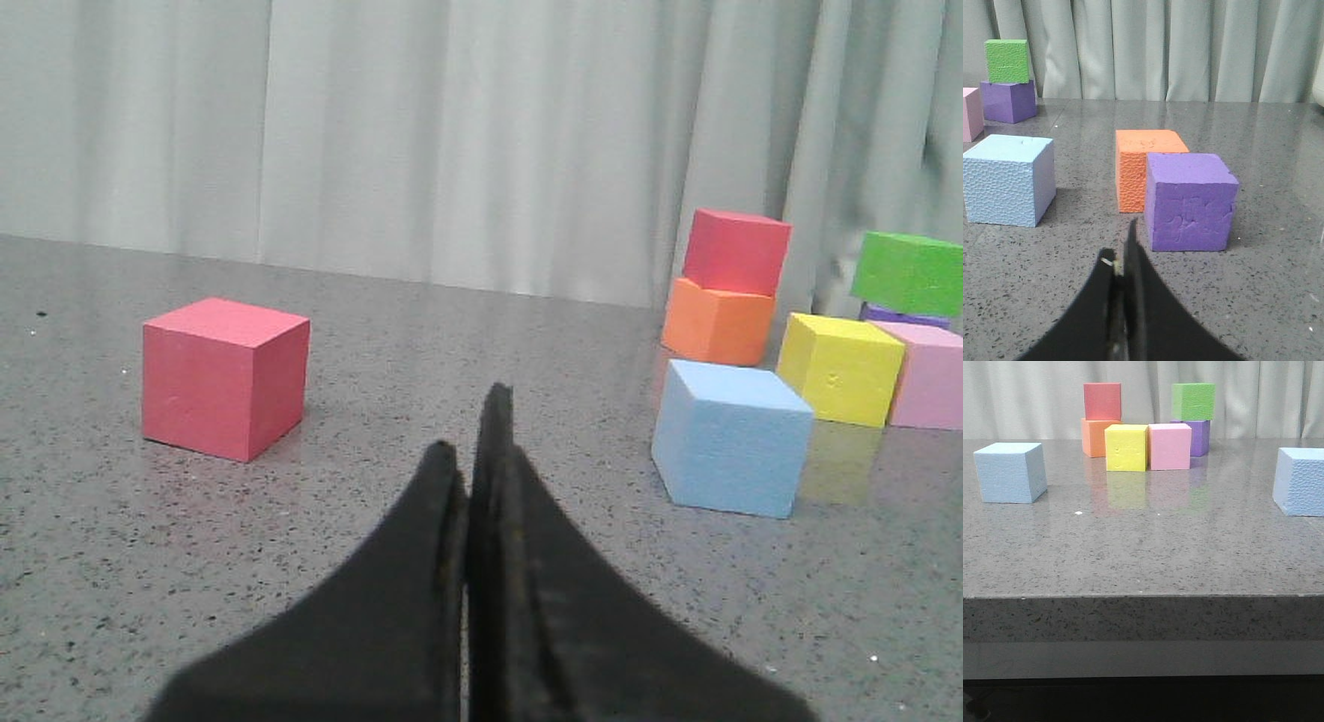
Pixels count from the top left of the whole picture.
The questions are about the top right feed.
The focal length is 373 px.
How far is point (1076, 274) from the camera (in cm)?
25.8
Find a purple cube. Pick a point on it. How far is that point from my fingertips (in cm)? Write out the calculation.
Where the fingertips would meet: at (1124, 275), depth ~ 11.7 cm
Purple cube: at (1190, 200), depth ~ 26.7 cm
Forward = object depth - fingertip depth = 26.7 - 11.7 = 15.0 cm
Right of the fingertips ~ 5.0 cm
Down from the fingertips ~ -1.2 cm
Straight-line distance = sqrt(forward**2 + right**2 + down**2) = sqrt(15.0**2 + 5.0**2 + (-1.2)**2) = 15.9 cm
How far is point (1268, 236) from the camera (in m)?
0.30
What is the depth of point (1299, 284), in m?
0.25
